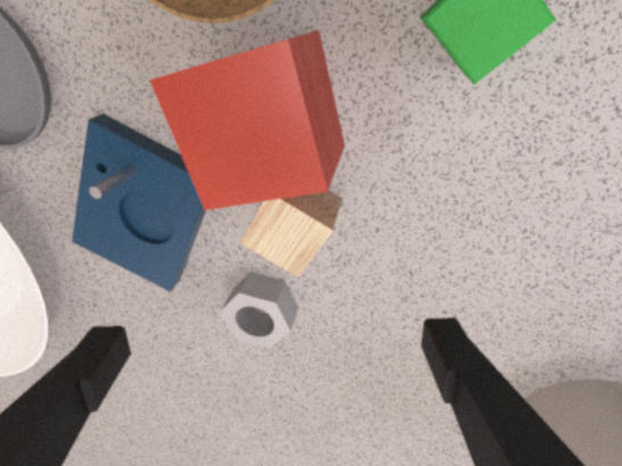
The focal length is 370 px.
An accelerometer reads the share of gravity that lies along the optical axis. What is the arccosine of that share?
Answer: 34°
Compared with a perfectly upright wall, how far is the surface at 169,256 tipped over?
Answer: 90°
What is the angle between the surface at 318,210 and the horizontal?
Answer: 90°
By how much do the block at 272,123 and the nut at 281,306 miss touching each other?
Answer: 7.1 cm
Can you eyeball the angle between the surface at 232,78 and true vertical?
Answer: 90°
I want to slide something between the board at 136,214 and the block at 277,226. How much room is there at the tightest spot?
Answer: 2.8 cm
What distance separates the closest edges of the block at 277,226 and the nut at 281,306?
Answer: 3.5 cm
